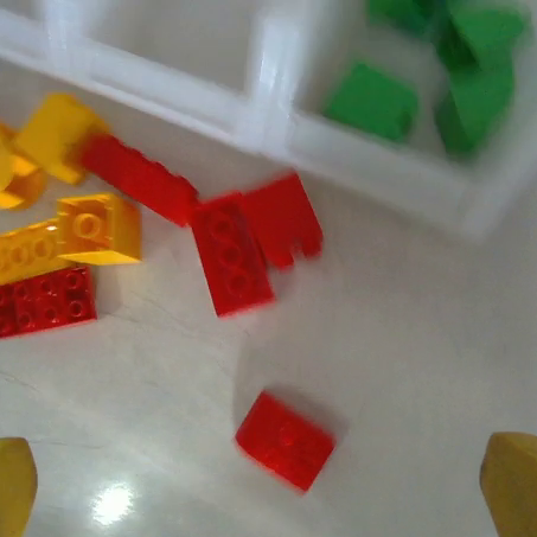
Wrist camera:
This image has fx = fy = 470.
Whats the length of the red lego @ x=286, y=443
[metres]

roughly 0.046 metres

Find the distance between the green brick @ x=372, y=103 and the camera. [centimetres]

roughly 23.3 centimetres

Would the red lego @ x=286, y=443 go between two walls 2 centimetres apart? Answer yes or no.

no

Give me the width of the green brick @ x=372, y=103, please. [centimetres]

roughly 4.2 centimetres

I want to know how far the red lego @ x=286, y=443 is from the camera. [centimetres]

roughly 23.8 centimetres

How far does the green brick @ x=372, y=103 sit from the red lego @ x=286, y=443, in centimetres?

roughly 17.8 centimetres

